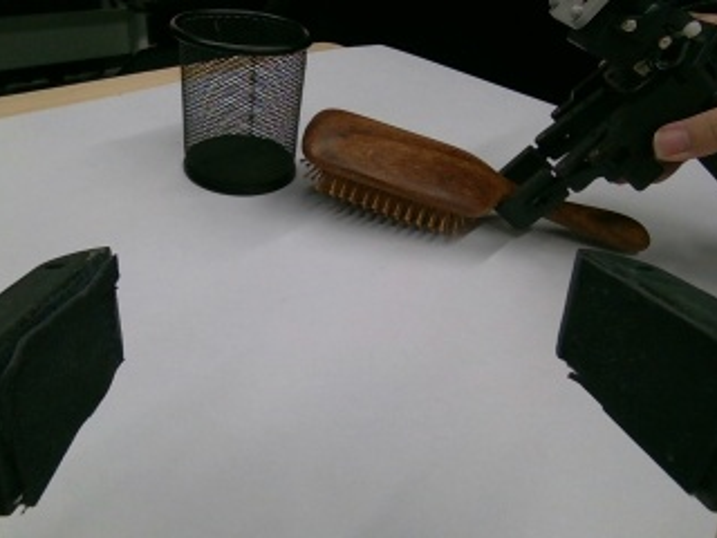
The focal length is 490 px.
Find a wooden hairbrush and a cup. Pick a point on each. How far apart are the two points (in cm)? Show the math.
Wooden hairbrush: pixel (386, 169), depth ≈ 30.4 cm
Cup: pixel (240, 48), depth ≈ 27.4 cm
Difference across the image ≈ 10.7 cm
Depth difference = 30.4 − 27.4 = 3.0 cm
Straight-line distance = √(difference across the image² + depth difference²) = √(10.7² + 3.0²) = 11.1 cm
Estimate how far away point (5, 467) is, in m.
0.062
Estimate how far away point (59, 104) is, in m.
0.463
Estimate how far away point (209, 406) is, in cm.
20.8
